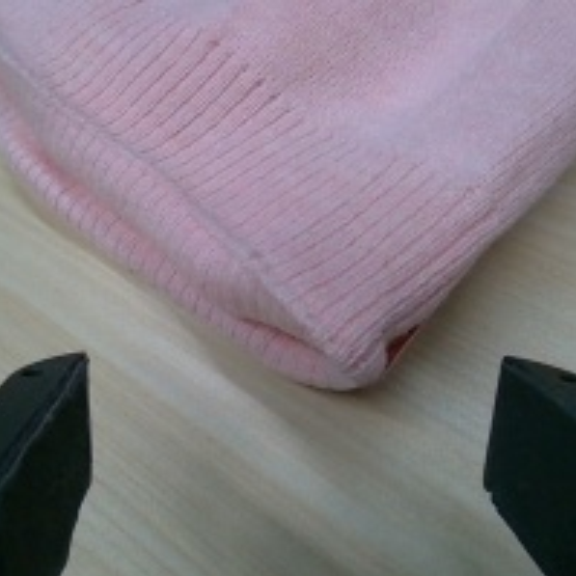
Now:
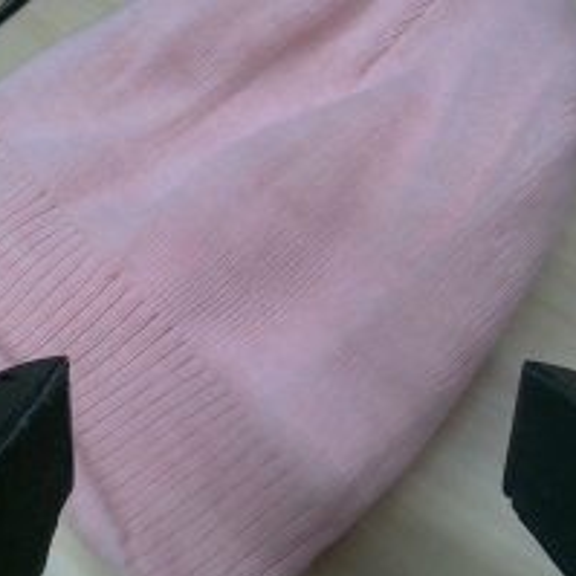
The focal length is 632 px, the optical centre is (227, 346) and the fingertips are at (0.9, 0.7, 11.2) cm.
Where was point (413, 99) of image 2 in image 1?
out of view
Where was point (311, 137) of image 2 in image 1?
out of view
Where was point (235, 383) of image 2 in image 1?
[350, 137]
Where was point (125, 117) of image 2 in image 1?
out of view
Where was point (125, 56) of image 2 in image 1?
out of view
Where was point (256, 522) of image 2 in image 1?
[406, 222]
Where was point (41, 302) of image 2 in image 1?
[135, 79]
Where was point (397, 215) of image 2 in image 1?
out of view
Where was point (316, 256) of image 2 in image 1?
[428, 16]
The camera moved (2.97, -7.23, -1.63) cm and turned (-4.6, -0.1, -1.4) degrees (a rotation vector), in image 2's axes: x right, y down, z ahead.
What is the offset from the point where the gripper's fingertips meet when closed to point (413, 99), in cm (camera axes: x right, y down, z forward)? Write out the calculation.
In image 1: out of view, so can't triangulate
Depth by eye ≈ 18.1 cm
Right of the camera = (x - centre x) · depth / focal length = (413 - 227) · 18.1 / 632 = 5.3 cm
Down from the camera = (y - centre y) · depth / focal length = (99 - 346) · 18.1 / 632 = -7.1 cm
From the fingertips = (right, down, depth) - fingertips = (5.3, -7.1, 18.1) - (0.9, 0.7, 11.2) = (4.4, -7.8, 6.9) cm
Between the fingers? no
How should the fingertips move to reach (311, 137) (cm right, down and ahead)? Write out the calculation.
In image 1: out of view, so can't triangulate
Depth by eye ≈ 18.1 cm
Right of the camera = (x - centre x) · depth / focal length = (311 - 227) · 18.1 / 632 = 2.4 cm
Down from the camera = (y - centre y) · depth / focal length = (137 - 346) · 18.1 / 632 = -6.0 cm
From the fingertips = (right, down, depth) - fingertips = (2.4, -6.0, 18.1) - (0.9, 0.7, 11.2) = (1.5, -6.7, 6.9) cm
Between the fingers? no
